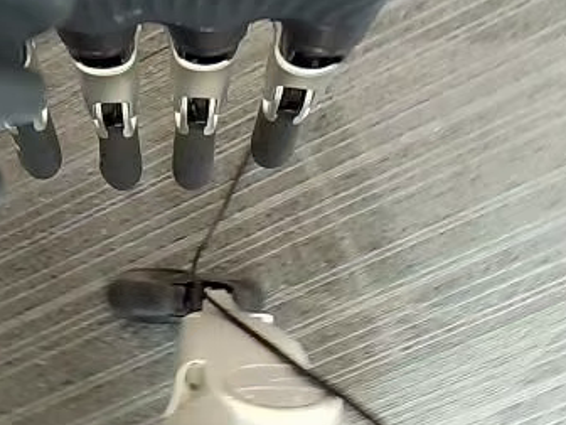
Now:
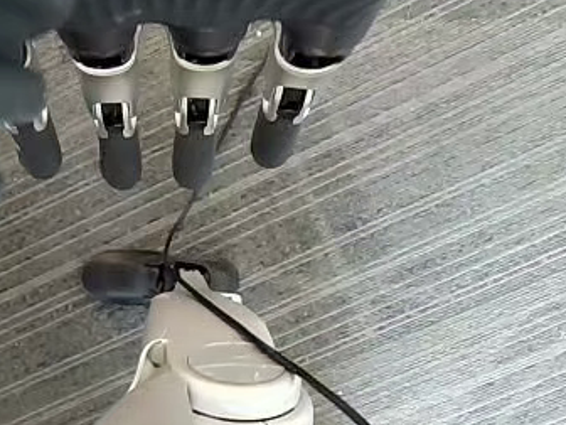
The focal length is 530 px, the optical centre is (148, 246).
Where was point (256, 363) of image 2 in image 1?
[296, 386]
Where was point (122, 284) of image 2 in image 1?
[147, 302]
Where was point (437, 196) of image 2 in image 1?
[462, 215]
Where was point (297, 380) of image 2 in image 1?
[338, 404]
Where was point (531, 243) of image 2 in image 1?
[557, 262]
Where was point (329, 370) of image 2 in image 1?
[354, 390]
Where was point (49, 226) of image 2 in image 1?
[75, 245]
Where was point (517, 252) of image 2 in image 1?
[544, 271]
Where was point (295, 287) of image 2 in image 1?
[320, 306]
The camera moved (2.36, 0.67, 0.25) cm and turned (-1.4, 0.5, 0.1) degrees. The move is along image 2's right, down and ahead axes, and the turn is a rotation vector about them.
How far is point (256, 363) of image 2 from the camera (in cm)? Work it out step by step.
Same point in image 1: (296, 386)
Lens distortion: small
Without the rotation = (296, 386) rotated by (1.4, -0.5, -0.1) degrees = (290, 372)
Disparity in x = 290 − 256 = 34 px
Pixels from centre = 290 − 148 = 142 px
Depth = (focal length × move right − pixels from centre × move ahead) / disparity = (530 × 2.36 − 142 × 0.25) / 34 = (1250.8 − 35.5) / 34 = 1215.3 / 34 = 35.7 cm
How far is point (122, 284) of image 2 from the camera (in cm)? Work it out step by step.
Same point in image 1: (147, 302)
Lens distortion: small
Without the rotation = (147, 302) rotated by (1.4, -0.5, -0.1) degrees = (142, 289)
Disparity in x = 142 − 122 = 20 px
Pixels from centre = 142 − 148 = -6 px
Depth = (focal length × move right − pixels from centre × move ahead) / disparity = (530 × 2.36 − (-6) × 0.25) / 20 = (1250.8 − (-1.5)) / 20 = 1252.3 / 20 = 62.6 cm
